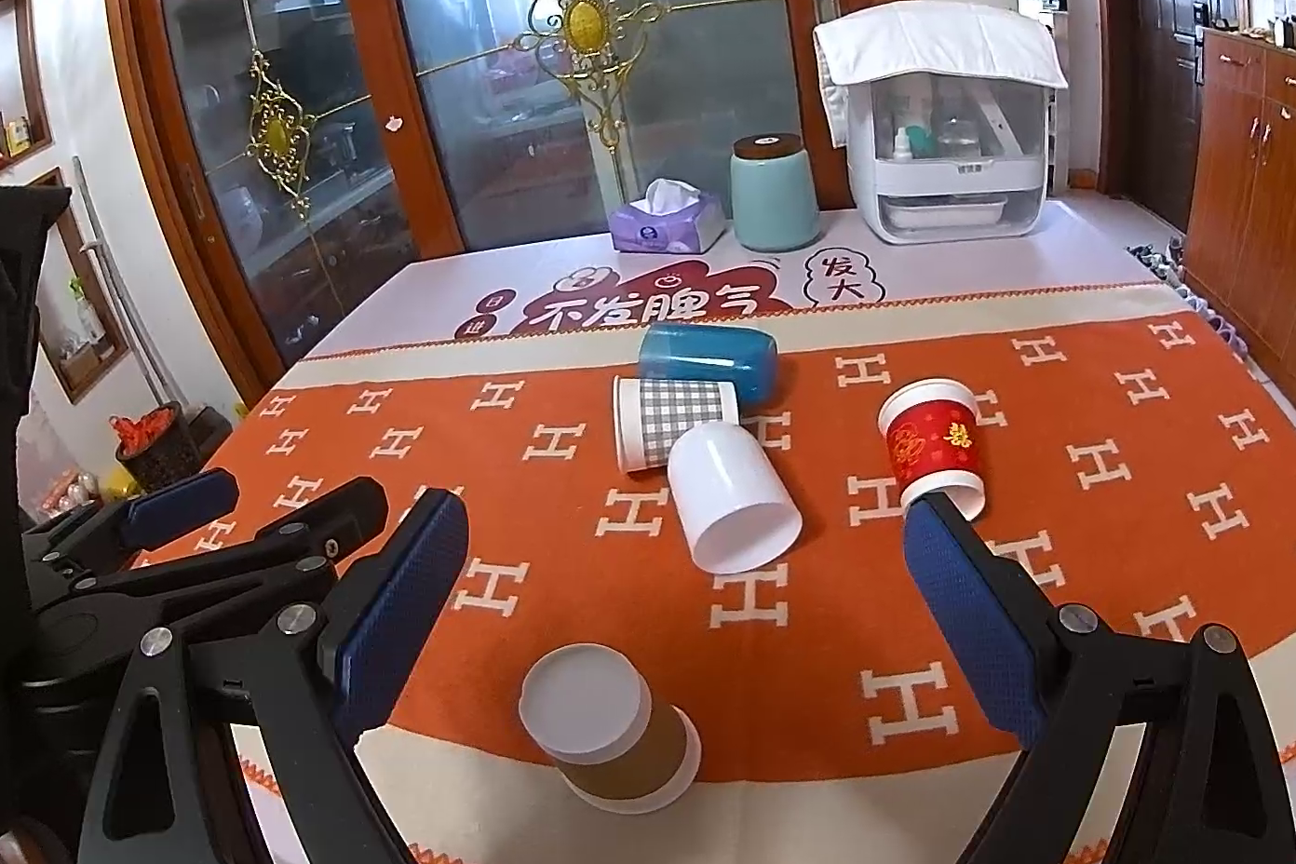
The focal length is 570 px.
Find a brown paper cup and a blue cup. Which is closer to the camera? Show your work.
Brown paper cup: at (610, 731), depth: about 19.4 cm
Blue cup: at (708, 358), depth: about 46.8 cm
Compare the depths: 19.4 < 46.8
Closer: brown paper cup
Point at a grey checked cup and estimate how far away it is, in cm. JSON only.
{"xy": [670, 419], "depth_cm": 41.0}
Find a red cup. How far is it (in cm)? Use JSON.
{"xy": [930, 441], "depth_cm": 33.7}
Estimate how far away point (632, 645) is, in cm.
31.4
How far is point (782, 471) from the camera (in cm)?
42.1
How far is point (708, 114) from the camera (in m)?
0.86
